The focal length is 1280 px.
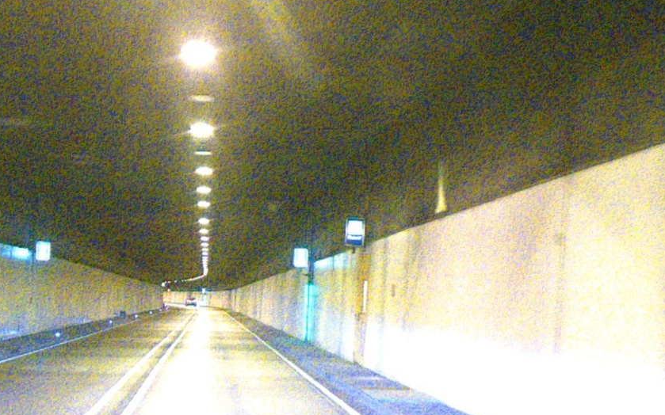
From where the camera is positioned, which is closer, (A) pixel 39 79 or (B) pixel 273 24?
(B) pixel 273 24

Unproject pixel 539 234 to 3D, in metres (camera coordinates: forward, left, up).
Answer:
(13.92, -2.21, -0.29)

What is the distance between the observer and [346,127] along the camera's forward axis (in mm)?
26716

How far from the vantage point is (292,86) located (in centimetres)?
2161

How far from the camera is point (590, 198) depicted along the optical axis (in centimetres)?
1222

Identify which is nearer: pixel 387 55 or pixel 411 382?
pixel 387 55

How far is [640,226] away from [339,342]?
23.5 m

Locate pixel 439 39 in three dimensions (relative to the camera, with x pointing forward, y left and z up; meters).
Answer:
(17.66, -1.43, 2.16)

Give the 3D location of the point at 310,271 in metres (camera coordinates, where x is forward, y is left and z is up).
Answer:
(44.15, 0.77, -2.09)

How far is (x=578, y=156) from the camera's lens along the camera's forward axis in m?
12.7

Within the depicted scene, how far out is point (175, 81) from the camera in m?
20.8

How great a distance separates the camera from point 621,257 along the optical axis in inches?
441

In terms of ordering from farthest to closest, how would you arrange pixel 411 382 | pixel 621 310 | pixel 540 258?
pixel 411 382, pixel 540 258, pixel 621 310

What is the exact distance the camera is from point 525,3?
49.9ft

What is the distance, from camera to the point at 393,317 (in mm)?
24423

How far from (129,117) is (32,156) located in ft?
25.7

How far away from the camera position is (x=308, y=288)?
4474 cm

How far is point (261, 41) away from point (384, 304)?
9.09m

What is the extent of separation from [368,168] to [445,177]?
994 cm

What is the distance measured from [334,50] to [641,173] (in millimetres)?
8102

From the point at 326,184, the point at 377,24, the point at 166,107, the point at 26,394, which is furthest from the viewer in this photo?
the point at 326,184

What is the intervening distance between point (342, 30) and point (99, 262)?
53.6 m

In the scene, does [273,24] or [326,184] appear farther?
[326,184]
